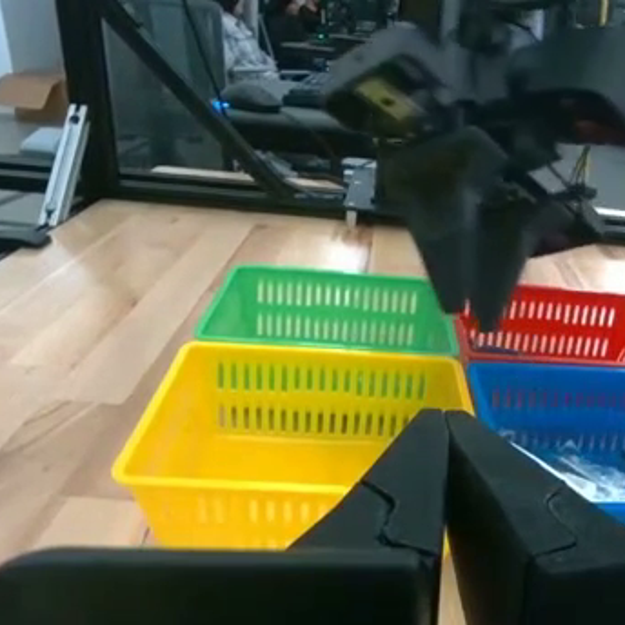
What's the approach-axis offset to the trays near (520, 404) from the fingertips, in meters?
0.208 m or so.
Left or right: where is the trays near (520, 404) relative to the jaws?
Right, I think.
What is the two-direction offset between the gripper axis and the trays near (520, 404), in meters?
The gripper should go 0.060 m to the right and 0.103 m down.
